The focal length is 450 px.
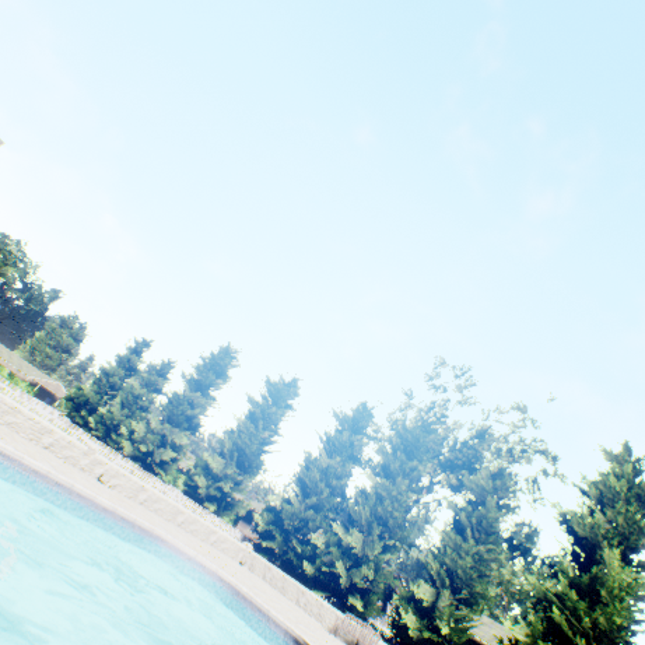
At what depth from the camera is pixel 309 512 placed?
26.9 meters

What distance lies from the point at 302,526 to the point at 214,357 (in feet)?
59.9

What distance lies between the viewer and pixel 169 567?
15417 mm

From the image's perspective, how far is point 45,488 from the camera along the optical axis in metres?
12.8

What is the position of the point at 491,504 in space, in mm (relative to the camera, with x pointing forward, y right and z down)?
(22123, 8481, 9079)

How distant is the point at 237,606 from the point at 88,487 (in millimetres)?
6145

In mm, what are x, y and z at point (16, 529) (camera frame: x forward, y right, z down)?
(12358, -8251, 5587)

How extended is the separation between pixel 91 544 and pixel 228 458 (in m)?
17.6

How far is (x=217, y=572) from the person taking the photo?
15.5 m

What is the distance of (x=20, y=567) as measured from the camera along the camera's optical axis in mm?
12516

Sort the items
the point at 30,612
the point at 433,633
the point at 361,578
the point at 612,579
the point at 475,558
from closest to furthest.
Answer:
the point at 30,612
the point at 612,579
the point at 433,633
the point at 475,558
the point at 361,578

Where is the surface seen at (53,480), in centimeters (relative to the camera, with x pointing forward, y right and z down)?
(1291, -758, 447)

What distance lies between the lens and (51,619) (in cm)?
1124

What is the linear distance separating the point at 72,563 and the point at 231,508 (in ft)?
59.4

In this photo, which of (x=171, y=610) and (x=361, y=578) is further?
(x=361, y=578)

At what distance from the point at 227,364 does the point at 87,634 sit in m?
29.0

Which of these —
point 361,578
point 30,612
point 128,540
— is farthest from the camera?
point 361,578

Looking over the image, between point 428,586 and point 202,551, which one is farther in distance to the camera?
point 428,586

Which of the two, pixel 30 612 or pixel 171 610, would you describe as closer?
pixel 30 612

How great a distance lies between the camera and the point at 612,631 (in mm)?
17010

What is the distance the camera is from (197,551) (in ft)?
55.1

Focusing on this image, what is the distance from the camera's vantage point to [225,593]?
49.1 feet

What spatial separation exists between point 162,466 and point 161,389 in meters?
9.54
